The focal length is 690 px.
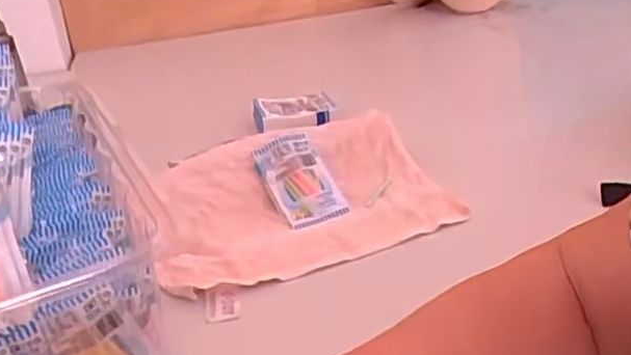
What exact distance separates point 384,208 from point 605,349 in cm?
35.6

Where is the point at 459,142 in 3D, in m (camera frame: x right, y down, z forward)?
(0.321, -0.077, 1.545)

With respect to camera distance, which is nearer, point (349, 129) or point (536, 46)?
point (349, 129)

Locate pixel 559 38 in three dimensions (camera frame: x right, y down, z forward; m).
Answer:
(0.520, -0.296, 1.486)

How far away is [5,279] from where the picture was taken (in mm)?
411

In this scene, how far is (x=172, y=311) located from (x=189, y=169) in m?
0.185

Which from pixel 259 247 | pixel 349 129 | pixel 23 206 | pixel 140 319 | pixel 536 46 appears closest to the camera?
pixel 140 319

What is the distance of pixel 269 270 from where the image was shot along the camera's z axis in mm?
625

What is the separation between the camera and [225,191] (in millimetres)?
722

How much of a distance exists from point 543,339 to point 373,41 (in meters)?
1.224

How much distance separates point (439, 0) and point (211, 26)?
497mm

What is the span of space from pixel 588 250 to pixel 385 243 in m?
0.305

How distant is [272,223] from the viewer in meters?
0.691

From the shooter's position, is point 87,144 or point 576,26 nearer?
point 87,144

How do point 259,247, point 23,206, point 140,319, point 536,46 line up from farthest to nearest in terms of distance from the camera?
point 536,46, point 259,247, point 23,206, point 140,319

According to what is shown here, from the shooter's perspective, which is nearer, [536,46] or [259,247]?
[259,247]

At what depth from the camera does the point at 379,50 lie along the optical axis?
1.477 meters

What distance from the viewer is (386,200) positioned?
0.718 meters

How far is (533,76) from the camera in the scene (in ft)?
4.939

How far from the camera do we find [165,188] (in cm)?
70.8

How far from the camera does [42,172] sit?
2.031 feet

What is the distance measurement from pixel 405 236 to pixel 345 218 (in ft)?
0.222

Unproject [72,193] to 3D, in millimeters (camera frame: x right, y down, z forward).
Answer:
(-211, 14, 590)
